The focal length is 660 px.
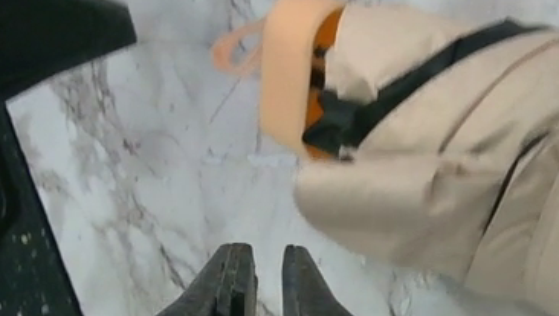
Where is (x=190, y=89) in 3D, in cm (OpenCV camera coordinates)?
(-4.0, -3.1, 30.0)

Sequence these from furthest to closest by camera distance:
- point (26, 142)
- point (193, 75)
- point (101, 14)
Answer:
point (26, 142)
point (193, 75)
point (101, 14)

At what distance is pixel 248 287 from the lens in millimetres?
124

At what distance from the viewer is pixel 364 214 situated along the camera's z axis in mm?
137

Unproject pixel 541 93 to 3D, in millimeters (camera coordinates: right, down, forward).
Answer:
(56, -14, 141)

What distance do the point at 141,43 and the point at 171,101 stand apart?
0.134 feet

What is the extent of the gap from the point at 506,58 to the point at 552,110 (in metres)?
0.018

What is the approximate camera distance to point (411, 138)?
0.502 ft

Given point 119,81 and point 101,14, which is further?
point 119,81

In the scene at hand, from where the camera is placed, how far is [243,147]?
0.901 ft

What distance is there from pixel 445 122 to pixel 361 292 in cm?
9.7

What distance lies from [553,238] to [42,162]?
0.306 metres

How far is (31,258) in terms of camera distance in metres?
0.367

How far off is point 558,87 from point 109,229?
24.0 centimetres

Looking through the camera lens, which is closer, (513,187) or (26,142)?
(513,187)

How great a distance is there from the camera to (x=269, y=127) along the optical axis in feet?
0.732

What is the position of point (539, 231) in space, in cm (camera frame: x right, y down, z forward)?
(5.5, 1.6, 13.9)

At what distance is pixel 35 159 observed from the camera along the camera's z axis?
0.379 m

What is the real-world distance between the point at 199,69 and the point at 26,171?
0.148 m

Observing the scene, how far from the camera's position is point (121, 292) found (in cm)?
31.4

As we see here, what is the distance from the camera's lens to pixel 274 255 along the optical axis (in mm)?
256

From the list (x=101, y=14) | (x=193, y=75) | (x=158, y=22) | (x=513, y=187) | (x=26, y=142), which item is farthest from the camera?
(x=26, y=142)

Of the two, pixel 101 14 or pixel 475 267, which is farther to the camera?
pixel 101 14
